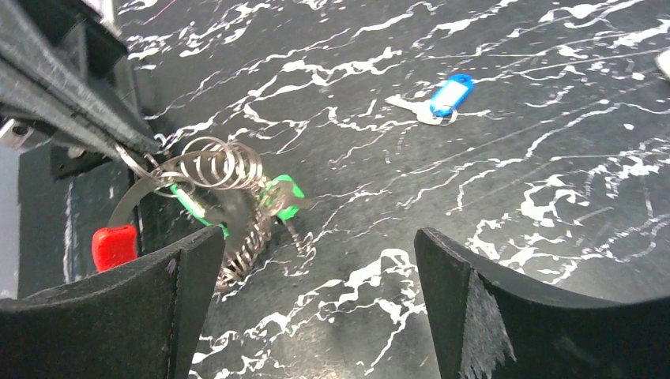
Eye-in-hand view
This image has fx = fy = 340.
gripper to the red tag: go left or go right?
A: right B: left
B
